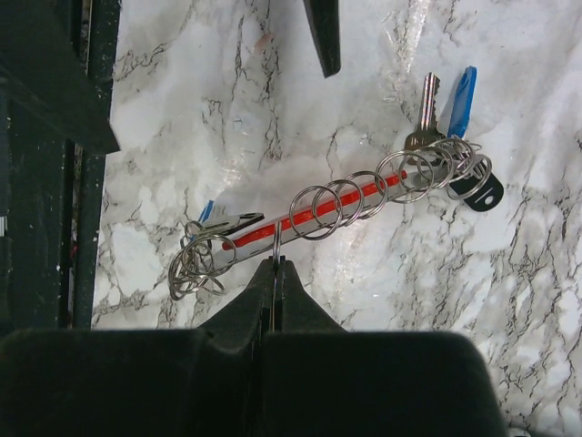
Quick one: lateral offset from the jaws to the blue-tagged key located at 464,95? Answer: Right: 102mm.
In gripper-forward terms, how far away is the blue-tagged key located at 464,95 from the tips? Answer: Roughly 98mm.
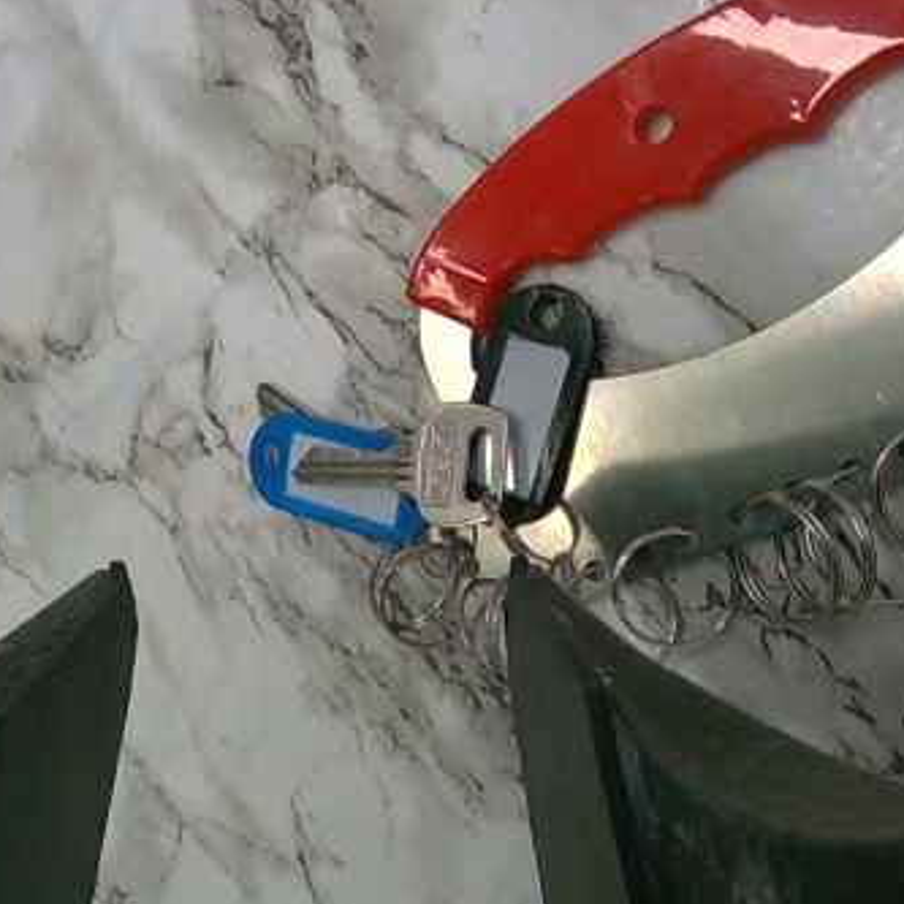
Quick one: lateral offset from the jaws to the blue key? Answer: Right: 9mm.
In gripper-forward terms, how far away is the blue key from the tips? Answer: Roughly 56mm.
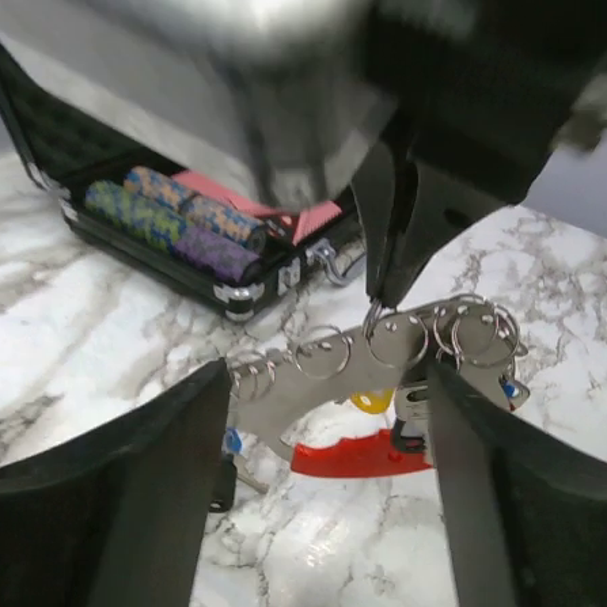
Quick one: lateral offset from the jaws to the yellow key? Answer: Right: 18mm.
In gripper-forward terms, how far away is the yellow key from the tips? Answer: Roughly 38mm.
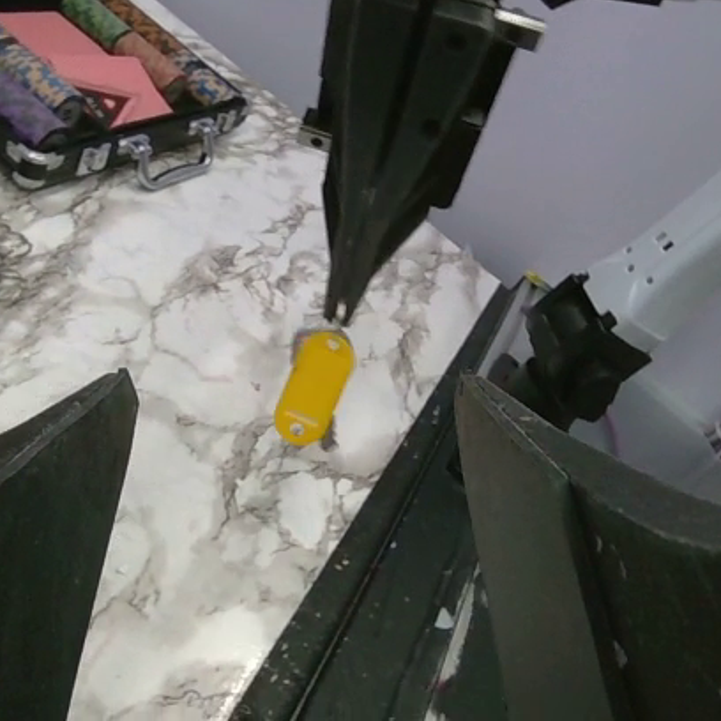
Quick one: lateral offset from the jaws to the yellow key located at 324,359? Answer: Right: 7mm.
In gripper-forward terms, how far away is the yellow key located at 324,359 from the tips? Answer: Roughly 77mm.
